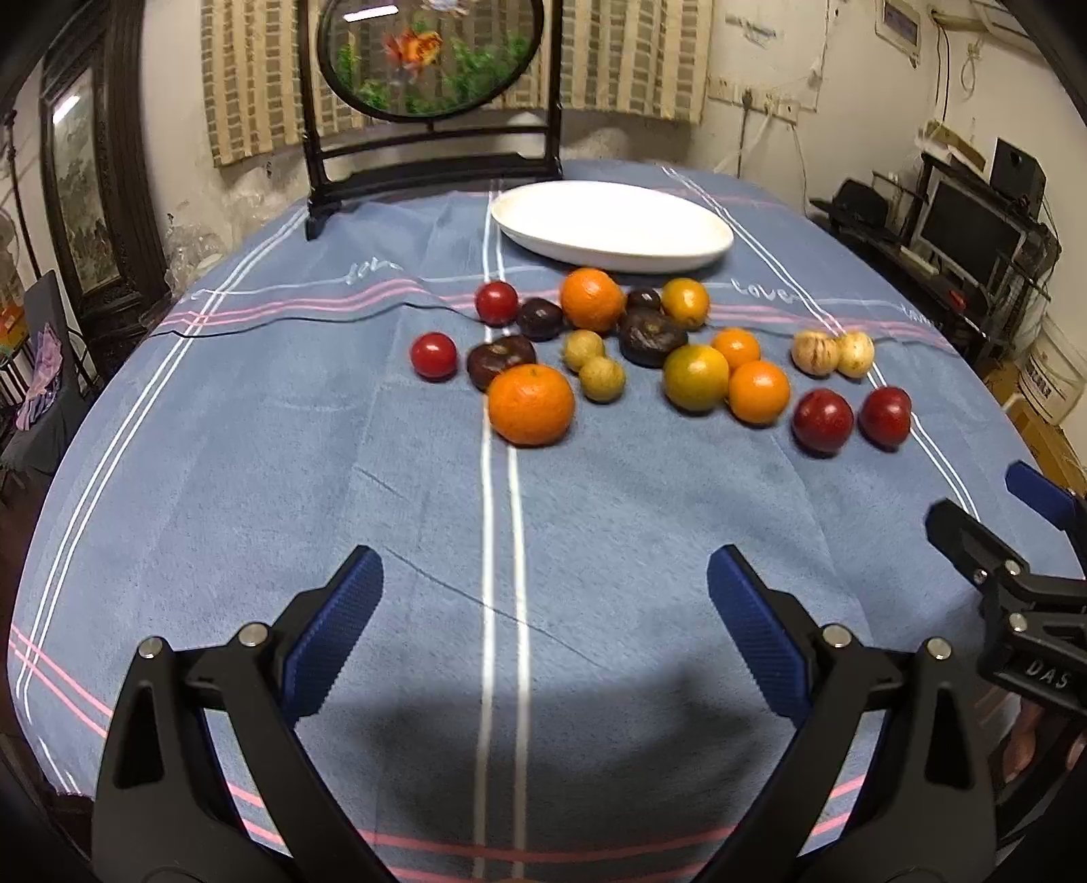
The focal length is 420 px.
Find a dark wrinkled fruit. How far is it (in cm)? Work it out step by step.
Location: (488, 360)
Opposite edges: (469, 375), (529, 340)
Size in the image = sqrt((529 - 469)**2 + (375 - 340)**2) = 69 px
Actual size ~ 4.1 cm
Depth = focal length * actual size / size in the image = 420 * 4.1 / 69 = 25.0 cm
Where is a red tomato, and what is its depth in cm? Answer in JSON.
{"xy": [432, 350], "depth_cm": 24.0}
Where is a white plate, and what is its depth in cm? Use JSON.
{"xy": [605, 225], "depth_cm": 43.2}
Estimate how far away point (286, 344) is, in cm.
27.4
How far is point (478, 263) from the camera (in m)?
0.36
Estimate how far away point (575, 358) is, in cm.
24.6
